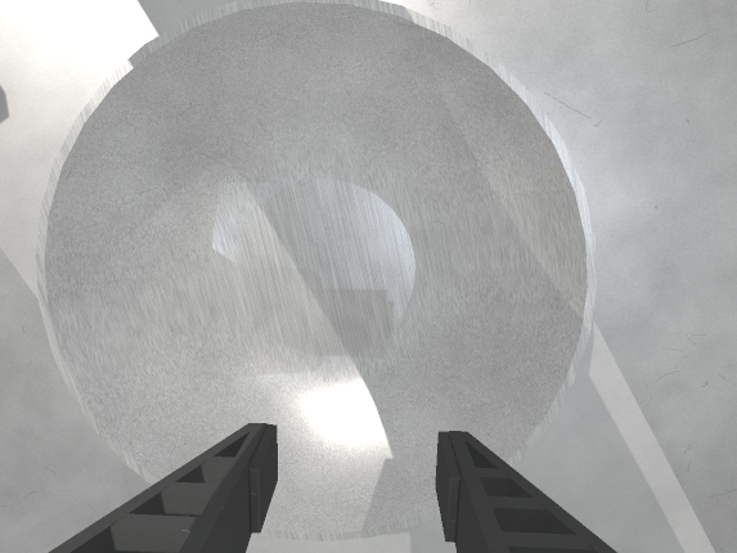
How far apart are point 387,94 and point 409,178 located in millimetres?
35

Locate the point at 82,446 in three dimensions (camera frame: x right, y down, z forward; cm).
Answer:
(-13.9, 8.2, 22.9)

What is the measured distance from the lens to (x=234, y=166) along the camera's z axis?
19.1cm

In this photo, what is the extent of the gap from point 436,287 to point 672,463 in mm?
143

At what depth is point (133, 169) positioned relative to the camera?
17.2 centimetres

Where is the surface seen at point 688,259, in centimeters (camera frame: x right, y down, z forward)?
(13.8, -0.8, 20.9)

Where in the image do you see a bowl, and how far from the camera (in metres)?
[317,255], 0.203 metres

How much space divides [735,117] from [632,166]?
4.4 cm

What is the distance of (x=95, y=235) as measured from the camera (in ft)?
0.562

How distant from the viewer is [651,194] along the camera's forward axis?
20.4cm

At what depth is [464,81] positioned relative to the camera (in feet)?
0.512

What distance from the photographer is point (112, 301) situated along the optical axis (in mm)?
181

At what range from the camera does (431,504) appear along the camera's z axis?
0.177 m

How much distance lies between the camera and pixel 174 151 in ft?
0.581

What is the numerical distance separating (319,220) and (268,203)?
23 millimetres
